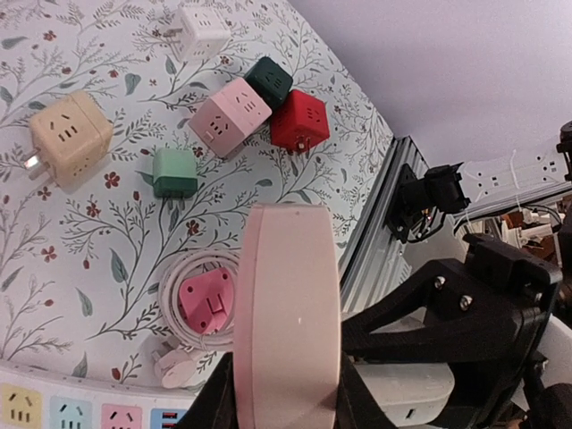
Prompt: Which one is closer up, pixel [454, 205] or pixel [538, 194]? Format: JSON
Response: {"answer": "pixel [454, 205]"}

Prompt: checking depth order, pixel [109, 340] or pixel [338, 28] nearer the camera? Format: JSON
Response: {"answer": "pixel [109, 340]"}

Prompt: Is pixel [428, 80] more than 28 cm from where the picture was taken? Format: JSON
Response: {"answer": true}

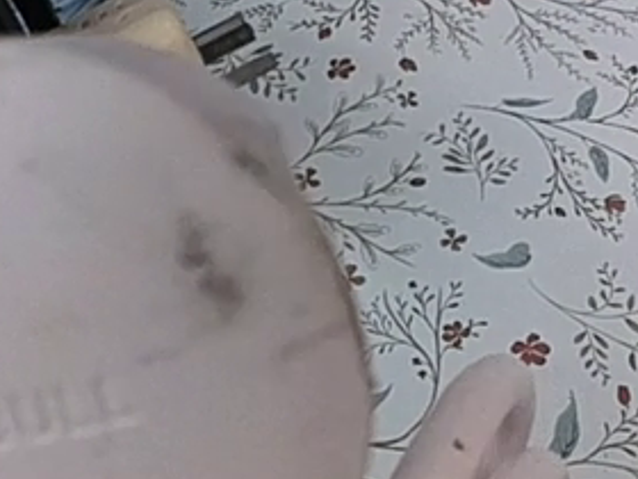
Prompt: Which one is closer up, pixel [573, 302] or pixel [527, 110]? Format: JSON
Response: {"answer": "pixel [573, 302]"}

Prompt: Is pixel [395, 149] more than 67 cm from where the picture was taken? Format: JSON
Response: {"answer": false}

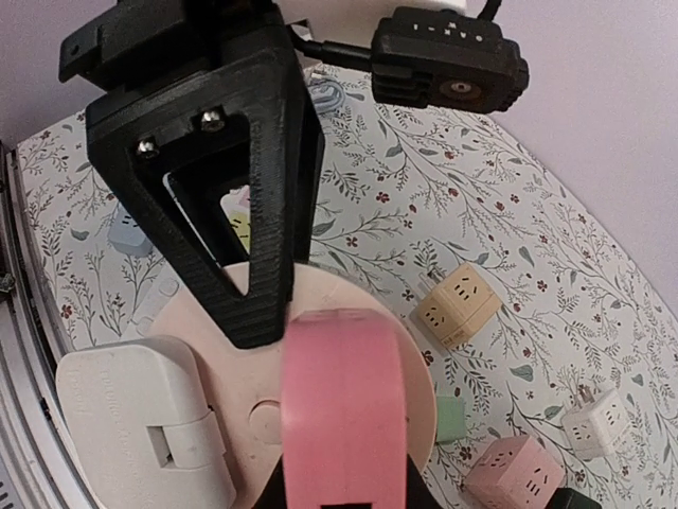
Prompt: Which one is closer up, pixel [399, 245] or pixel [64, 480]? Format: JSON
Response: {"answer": "pixel [64, 480]"}

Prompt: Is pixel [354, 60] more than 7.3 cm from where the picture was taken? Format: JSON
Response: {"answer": true}

